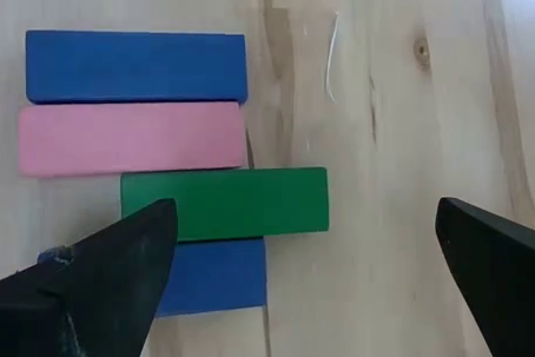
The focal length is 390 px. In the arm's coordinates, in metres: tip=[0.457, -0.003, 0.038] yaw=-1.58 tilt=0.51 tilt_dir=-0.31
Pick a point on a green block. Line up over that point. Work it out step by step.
Green block: at (259, 202)
Spot straight below the gripper: (293, 214)
Offset right in the image ≈ -0.013 m
Offset up in the image ≈ 0.005 m
Image right, in the arm's axes = (cos(yaw), sin(yaw)) = (cos(-1.58), sin(-1.58)) = (-0.009, -1.000)
Image up, in the arm's axes = (-sin(yaw), cos(yaw)) = (1.000, -0.009)
Move = offset right × image right + offset up × image up = -0.013 × (-0.009, -1.000) + 0.005 × (1.000, -0.009) = (0.005, 0.013) m
Target = tip + move = (0.457, -0.003) + (0.005, 0.013) = (0.462, 0.010) m
Distance to move = √(0.005² + 0.013²) = 0.014 m
Already lined up (within 0.02 m)? 0.014 < 0.02, so yes
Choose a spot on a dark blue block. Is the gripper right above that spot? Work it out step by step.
Dark blue block: at (217, 277)
Spot straight below the gripper: (293, 214)
Offset right in the image ≈ -0.028 m
Offset up in the image ≈ -0.021 m
Image right, in the arm's axes = (cos(yaw), sin(yaw)) = (cos(-1.58), sin(-1.58)) = (-0.009, -1.000)
Image up, in the arm's axes = (-sin(yaw), cos(yaw)) = (1.000, -0.009)
Move = offset right × image right + offset up × image up = -0.028 × (-0.009, -1.000) + (-0.021) × (1.000, -0.009) = (-0.021, 0.028) m
Target = tip + move = (0.457, -0.003) + (-0.021, 0.028) = (0.436, 0.025) m
Distance to move = √((-0.021)² + 0.028²) = 0.035 m
Lined up (within 0.02 m)? 0.035 ≥ 0.02, so no
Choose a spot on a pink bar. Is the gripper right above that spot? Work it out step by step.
Pink bar: at (86, 138)
Spot straight below the gripper: (293, 214)
Offset right in the image ≈ -0.072 m
Offset up in the image ≈ 0.025 m
Image right, in the arm's axes = (cos(yaw), sin(yaw)) = (cos(-1.58), sin(-1.58)) = (-0.009, -1.000)
Image up, in the arm's axes = (-sin(yaw), cos(yaw)) = (1.000, -0.009)
Move = offset right × image right + offset up × image up = -0.072 × (-0.009, -1.000) + 0.025 × (1.000, -0.009) = (0.026, 0.072) m
Target = tip + move = (0.457, -0.003) + (0.026, 0.072) = (0.483, 0.069) m
Distance to move = √(0.026² + 0.072²) = 0.077 m
Lined up (within 0.02 m)? 0.077 ≥ 0.02, so no
